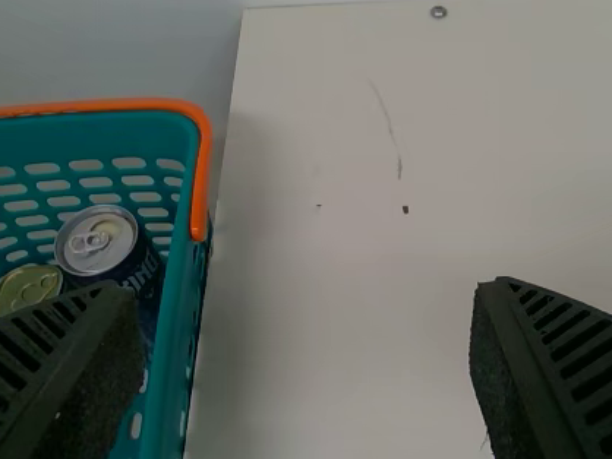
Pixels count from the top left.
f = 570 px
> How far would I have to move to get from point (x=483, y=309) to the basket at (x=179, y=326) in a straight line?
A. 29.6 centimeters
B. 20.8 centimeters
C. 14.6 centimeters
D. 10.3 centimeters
B
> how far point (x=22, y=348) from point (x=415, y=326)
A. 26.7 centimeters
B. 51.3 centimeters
A
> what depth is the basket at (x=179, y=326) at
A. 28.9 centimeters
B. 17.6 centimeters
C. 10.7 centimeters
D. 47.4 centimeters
A
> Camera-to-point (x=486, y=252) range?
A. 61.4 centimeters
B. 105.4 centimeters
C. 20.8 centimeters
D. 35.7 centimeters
D
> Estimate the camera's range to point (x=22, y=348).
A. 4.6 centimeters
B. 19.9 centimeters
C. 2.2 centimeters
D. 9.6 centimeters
D
